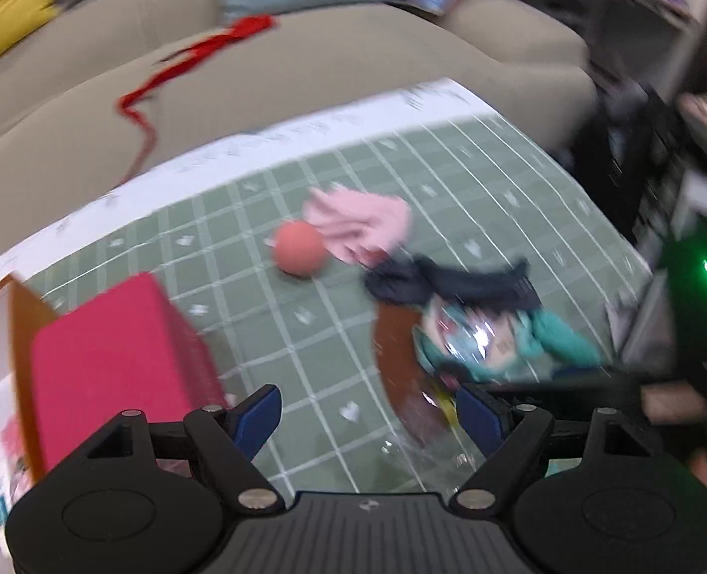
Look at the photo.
Behind the spot at pixel column 124, row 419, at a greater camera distance, sits the spot at pixel column 177, row 394, by 102 mm.
The spot at pixel column 189, row 196 sits 440 mm from the camera.
Along the camera's viewing axis, the spot at pixel column 516, row 169 is 462 mm out.
In this image, the depth of the spot at pixel column 302, row 367 is roughly 321 mm.
The 3D distance between the spot at pixel column 124, row 419 and the spot at pixel column 189, row 196 comes to 416 mm.
A string stretched from the spot at pixel column 455, row 274 to the spot at pixel column 516, row 169 would measure 256 mm.
Looking through the camera, the spot at pixel column 366, row 299 is about 355 mm away.
